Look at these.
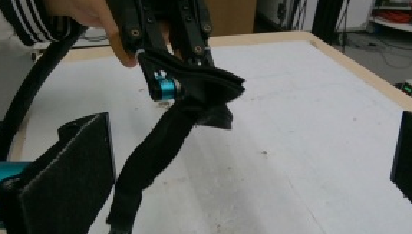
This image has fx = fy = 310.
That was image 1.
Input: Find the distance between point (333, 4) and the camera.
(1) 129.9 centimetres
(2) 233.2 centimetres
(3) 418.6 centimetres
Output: (1) 129.9 centimetres
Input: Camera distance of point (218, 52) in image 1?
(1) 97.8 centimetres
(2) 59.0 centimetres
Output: (2) 59.0 centimetres
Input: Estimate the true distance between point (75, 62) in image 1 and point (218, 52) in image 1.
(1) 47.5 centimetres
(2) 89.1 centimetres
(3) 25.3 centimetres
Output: (3) 25.3 centimetres
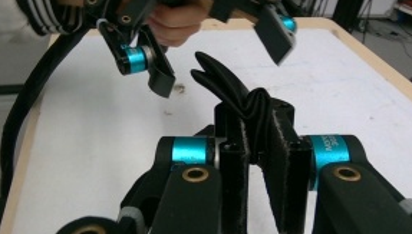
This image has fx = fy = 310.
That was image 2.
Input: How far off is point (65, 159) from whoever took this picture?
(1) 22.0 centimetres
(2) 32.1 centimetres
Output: (2) 32.1 centimetres
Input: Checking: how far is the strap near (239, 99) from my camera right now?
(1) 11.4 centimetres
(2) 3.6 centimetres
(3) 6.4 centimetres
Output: (1) 11.4 centimetres
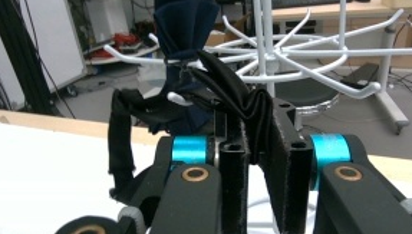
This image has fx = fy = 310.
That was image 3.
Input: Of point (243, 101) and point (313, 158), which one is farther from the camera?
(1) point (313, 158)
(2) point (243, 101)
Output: (2) point (243, 101)
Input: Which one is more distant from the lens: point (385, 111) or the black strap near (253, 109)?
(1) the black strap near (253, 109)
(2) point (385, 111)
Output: (2) point (385, 111)
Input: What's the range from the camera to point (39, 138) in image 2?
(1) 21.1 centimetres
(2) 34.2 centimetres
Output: (2) 34.2 centimetres
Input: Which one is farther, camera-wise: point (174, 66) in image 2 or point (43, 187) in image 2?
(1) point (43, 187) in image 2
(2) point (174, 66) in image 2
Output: (2) point (174, 66) in image 2
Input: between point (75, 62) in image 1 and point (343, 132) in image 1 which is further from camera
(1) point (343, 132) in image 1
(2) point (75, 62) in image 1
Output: (2) point (75, 62) in image 1
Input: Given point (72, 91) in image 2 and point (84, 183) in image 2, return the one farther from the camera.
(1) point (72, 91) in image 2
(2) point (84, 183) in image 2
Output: (1) point (72, 91) in image 2
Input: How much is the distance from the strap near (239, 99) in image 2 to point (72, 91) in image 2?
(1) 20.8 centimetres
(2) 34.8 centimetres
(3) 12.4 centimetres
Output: (2) 34.8 centimetres
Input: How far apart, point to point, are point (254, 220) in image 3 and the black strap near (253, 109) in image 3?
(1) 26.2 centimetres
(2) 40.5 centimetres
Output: (1) 26.2 centimetres
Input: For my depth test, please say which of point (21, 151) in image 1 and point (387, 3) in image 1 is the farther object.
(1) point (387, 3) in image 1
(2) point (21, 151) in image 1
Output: (1) point (387, 3) in image 1
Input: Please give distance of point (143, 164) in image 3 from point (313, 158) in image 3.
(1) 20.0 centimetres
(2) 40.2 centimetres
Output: (2) 40.2 centimetres
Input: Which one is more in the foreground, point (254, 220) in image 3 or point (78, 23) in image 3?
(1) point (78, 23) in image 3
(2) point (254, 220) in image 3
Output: (2) point (254, 220) in image 3
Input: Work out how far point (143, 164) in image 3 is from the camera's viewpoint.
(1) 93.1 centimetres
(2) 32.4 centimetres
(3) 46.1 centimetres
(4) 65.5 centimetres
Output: (3) 46.1 centimetres
